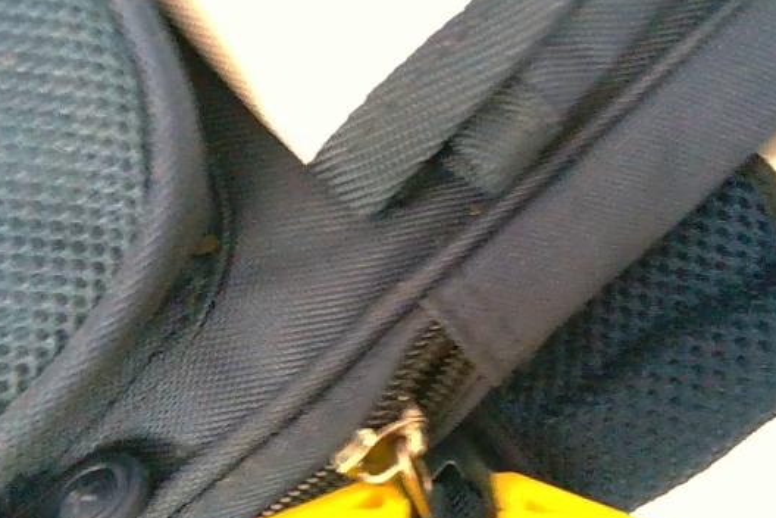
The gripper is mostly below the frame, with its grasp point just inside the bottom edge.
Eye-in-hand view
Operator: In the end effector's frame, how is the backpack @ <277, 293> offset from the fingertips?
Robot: 27 mm to the left, 34 mm up and 7 mm forward.
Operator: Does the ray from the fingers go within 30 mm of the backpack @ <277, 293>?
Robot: No.
